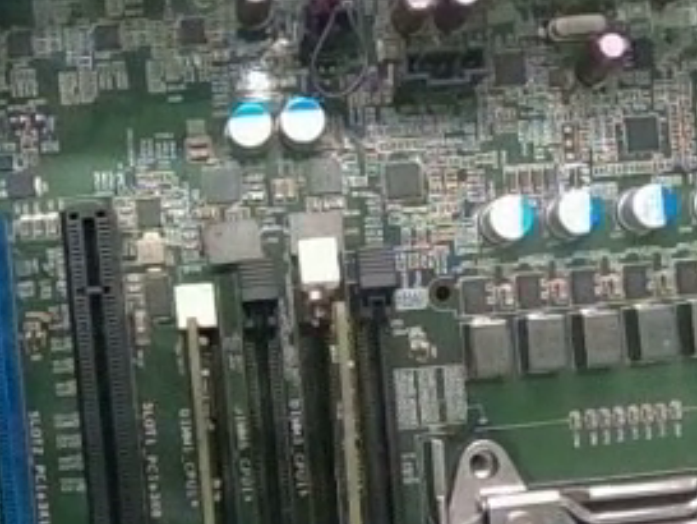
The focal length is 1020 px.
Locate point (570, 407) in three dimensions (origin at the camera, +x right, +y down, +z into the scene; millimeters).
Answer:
(41, 27, 190)

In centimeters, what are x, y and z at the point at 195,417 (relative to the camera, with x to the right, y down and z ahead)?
(-2.8, 2.8, 18.1)

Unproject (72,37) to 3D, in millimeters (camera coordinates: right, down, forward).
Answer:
(-51, -41, 187)

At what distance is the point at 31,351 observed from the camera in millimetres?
181

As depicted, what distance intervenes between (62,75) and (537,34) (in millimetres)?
89

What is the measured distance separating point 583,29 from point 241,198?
0.07 metres

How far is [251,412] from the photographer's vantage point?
0.18 metres

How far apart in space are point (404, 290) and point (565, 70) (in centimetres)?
5.1

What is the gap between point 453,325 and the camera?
190 millimetres

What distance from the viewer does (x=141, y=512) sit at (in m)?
0.18

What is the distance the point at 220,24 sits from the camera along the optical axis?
0.622 ft

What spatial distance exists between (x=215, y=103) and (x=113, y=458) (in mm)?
68

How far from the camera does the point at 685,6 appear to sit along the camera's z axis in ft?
0.65

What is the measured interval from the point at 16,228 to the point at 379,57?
74 millimetres

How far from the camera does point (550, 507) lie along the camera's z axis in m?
0.18

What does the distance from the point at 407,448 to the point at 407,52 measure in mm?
72

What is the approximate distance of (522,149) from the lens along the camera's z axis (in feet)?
0.63

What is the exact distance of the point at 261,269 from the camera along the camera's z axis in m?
0.17
